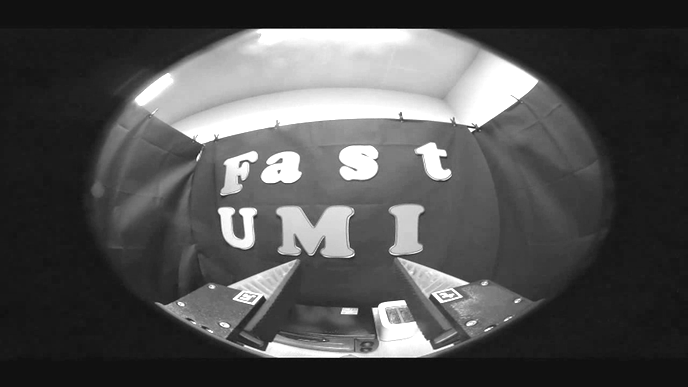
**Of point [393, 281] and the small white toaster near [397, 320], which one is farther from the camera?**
point [393, 281]

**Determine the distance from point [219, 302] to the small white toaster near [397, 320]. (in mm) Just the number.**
571

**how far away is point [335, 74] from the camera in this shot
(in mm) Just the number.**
1560

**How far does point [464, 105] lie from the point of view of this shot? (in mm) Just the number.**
1527

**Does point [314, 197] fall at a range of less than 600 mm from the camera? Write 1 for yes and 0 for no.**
0

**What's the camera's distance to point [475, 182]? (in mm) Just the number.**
868

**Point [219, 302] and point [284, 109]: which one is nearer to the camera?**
point [219, 302]

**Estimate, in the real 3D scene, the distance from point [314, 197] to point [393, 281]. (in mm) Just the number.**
611

